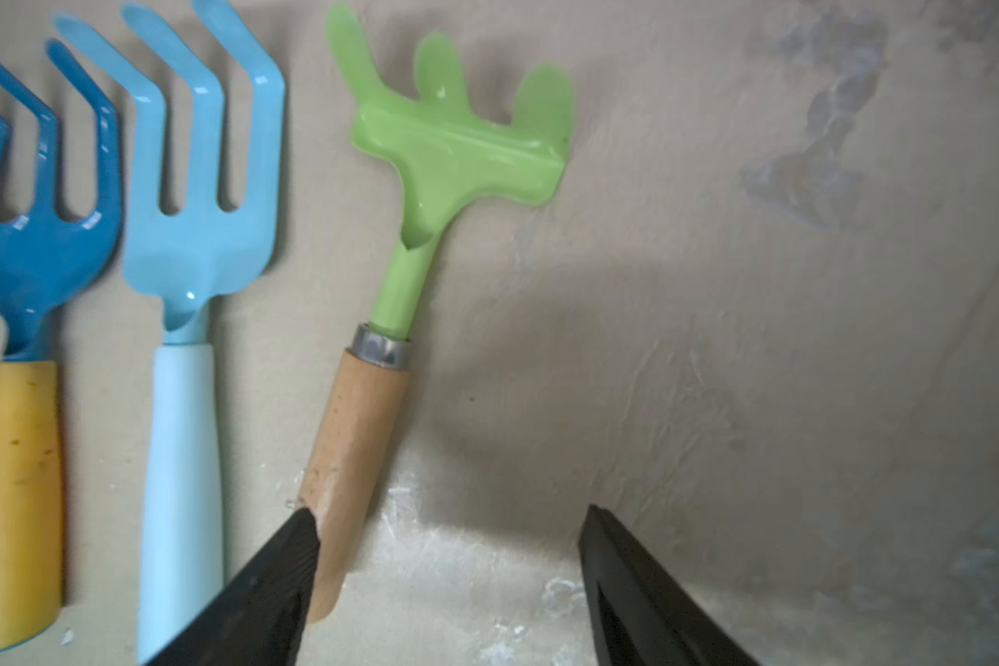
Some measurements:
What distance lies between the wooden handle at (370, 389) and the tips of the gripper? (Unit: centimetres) I estimate 4.8 cm.
